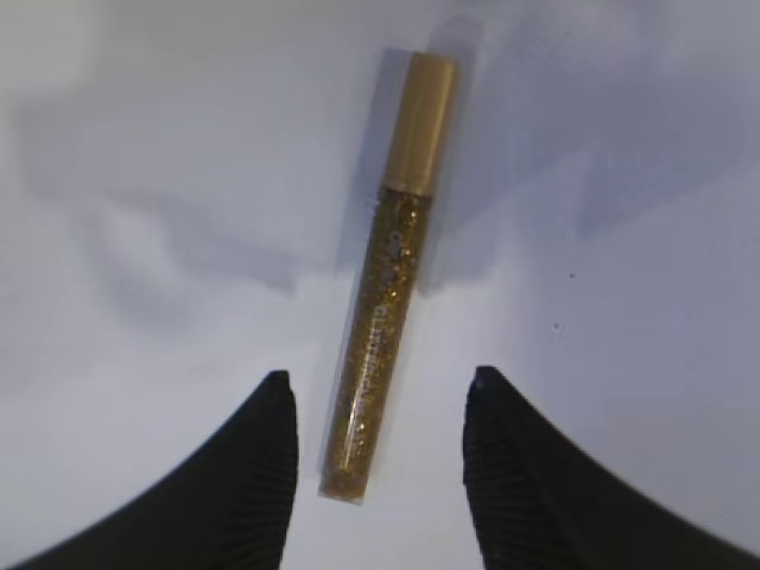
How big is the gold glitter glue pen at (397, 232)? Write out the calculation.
Physical span ≈ 12.7 cm
Opposite edges: (337, 498), (438, 56)
Span in pixels = sqrt((438 - 337)^2 + (498 - 56)^2) = 453 px
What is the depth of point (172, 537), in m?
0.066
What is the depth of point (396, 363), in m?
0.170
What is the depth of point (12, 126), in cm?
15.3
